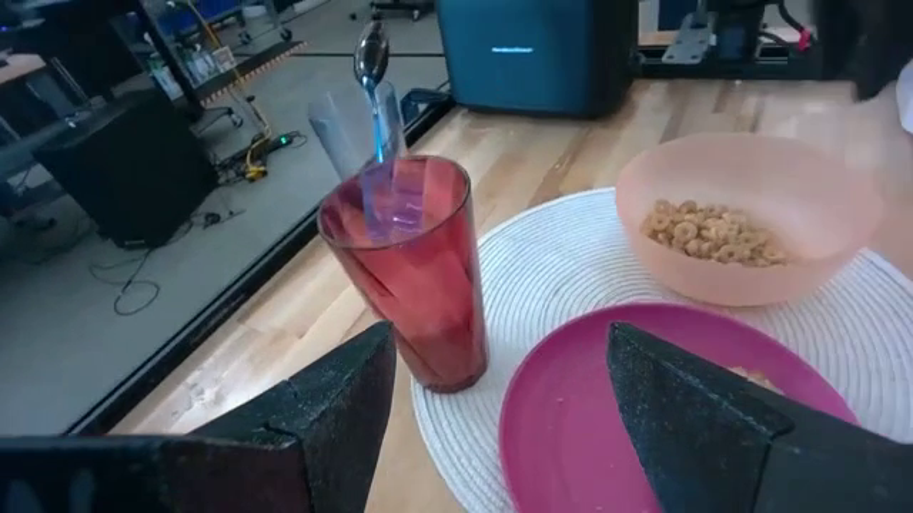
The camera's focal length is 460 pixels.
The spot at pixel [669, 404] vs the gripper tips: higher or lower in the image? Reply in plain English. In the image, the spot at pixel [669, 404] appears lower than the gripper tips.
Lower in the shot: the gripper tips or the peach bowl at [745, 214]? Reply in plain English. In the shot, the gripper tips appear lower than the peach bowl at [745, 214].
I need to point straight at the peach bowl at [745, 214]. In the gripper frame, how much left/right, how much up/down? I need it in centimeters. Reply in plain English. To line the gripper up with the peach bowl at [745, 214] in its own frame, it should move 24.0 cm right and 4.4 cm down.
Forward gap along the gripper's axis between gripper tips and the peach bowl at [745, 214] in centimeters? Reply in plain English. The remaining forward travel before the fingers are even with the peach bowl at [745, 214] is 29.9 cm.
